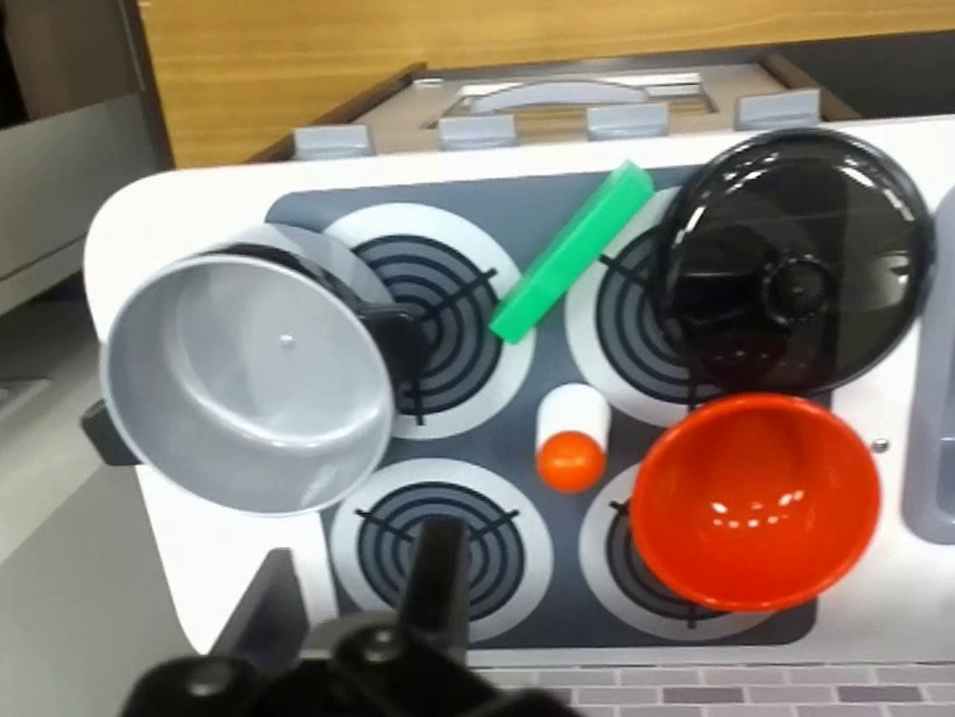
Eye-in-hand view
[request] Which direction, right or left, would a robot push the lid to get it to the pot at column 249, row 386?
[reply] left
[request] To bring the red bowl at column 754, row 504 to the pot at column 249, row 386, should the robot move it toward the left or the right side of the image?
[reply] left
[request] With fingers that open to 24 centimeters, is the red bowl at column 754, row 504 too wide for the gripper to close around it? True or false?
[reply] false
